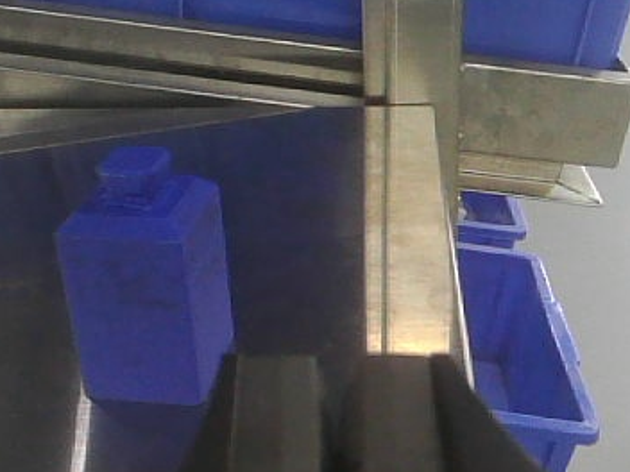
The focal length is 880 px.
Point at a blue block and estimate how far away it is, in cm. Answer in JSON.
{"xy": [142, 249], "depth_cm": 29.5}
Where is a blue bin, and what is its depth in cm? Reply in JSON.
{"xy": [527, 365], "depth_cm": 116.4}
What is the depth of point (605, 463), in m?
1.278
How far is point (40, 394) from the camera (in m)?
0.327
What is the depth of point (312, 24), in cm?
63.5
